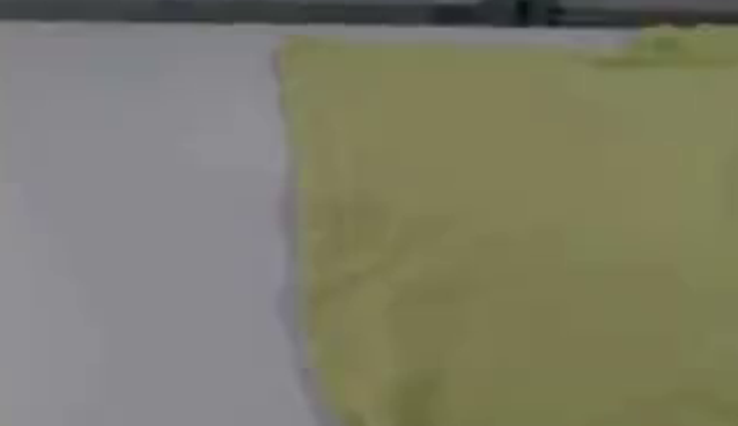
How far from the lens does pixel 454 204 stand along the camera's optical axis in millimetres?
373

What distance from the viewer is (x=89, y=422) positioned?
0.774 feet

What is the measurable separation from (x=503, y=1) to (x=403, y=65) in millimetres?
562

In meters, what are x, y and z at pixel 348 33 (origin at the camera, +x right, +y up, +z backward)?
(-0.017, 0.137, -0.604)

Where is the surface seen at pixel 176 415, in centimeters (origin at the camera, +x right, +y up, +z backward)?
(-6.2, -6.6, -24.1)

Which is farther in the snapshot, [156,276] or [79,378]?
[156,276]

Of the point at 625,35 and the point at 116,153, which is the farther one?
the point at 625,35

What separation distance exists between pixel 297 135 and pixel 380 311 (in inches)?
6.55

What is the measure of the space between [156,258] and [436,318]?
12.1 centimetres

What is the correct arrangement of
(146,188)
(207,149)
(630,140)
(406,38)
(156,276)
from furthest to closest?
(406,38) > (630,140) > (207,149) > (146,188) > (156,276)

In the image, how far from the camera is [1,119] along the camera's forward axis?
1.428ft

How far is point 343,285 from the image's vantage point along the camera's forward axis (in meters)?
0.308

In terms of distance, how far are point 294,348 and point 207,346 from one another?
0.032 metres

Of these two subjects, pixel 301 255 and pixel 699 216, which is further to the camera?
pixel 699 216

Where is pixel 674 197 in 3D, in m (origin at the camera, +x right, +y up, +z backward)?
(0.153, 0.007, -0.390)

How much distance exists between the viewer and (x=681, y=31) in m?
0.637

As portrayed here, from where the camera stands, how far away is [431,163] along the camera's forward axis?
41.0 centimetres

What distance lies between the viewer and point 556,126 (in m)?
0.462

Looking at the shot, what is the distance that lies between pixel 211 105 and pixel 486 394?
0.280m

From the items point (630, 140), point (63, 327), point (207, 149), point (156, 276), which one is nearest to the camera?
point (63, 327)

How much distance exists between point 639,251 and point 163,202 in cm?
22.0

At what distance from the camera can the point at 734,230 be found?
0.365 metres

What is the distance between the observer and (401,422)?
0.243 metres
